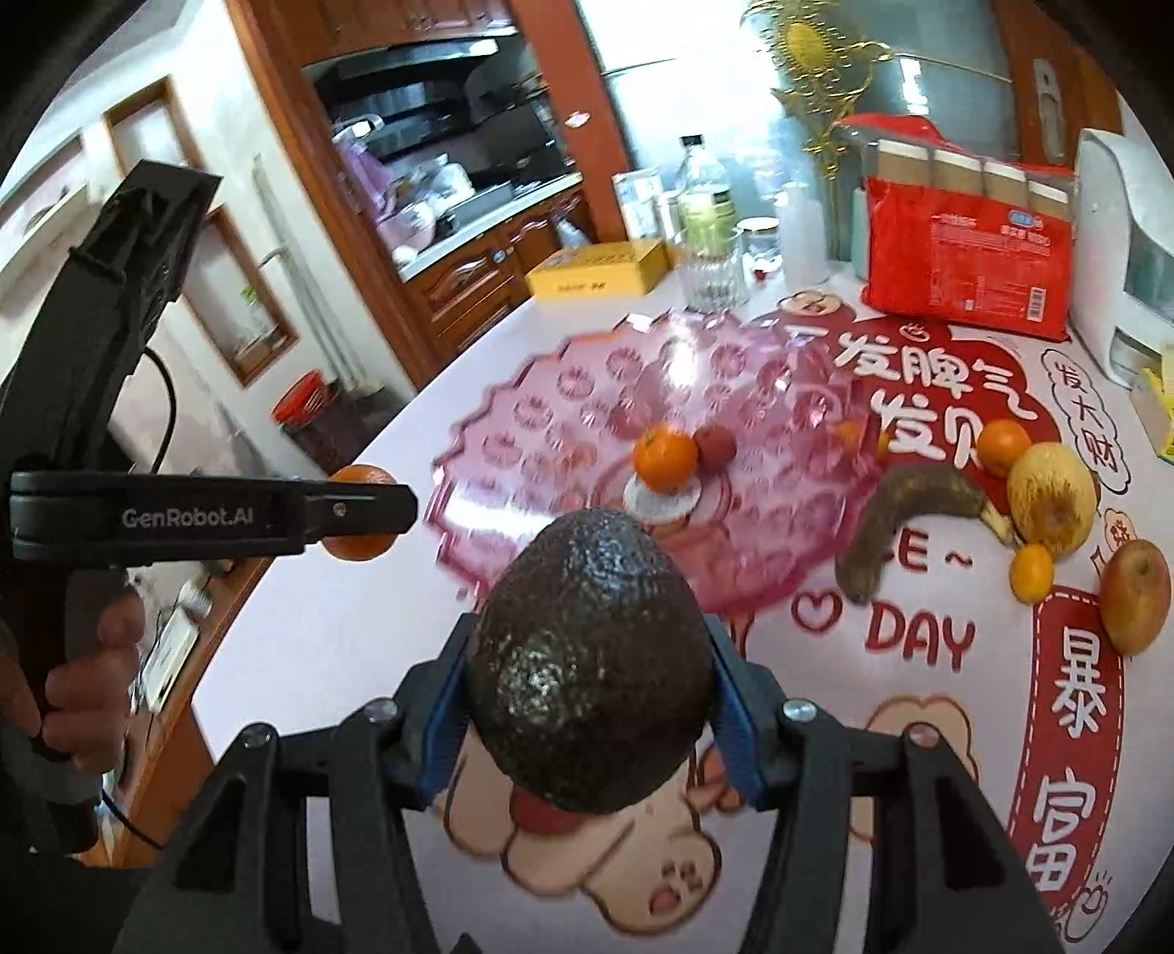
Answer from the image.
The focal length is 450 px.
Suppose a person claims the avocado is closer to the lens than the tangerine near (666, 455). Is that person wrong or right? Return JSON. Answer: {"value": "right"}
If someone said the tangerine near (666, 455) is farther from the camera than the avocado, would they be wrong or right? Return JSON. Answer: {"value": "right"}
